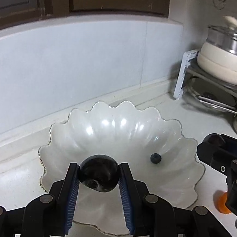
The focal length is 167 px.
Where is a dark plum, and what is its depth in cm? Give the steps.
Position in the image: (98, 173)
Edge pixels: (92, 189), (106, 155)
Apparent size = sqrt((106 - 92)^2 + (189 - 155)^2) = 37 px
True size: about 2.6 cm
Distance = focal length * true size / apparent size = 167 * 2.6 / 37 = 11.7 cm
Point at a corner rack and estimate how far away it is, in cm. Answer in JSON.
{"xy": [236, 93], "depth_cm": 32.2}
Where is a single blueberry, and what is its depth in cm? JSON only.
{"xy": [155, 158], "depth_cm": 31.0}
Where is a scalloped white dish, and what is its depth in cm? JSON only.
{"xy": [119, 130], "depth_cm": 37.0}
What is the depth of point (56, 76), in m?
0.310
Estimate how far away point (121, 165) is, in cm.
11.5
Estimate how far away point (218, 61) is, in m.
0.338
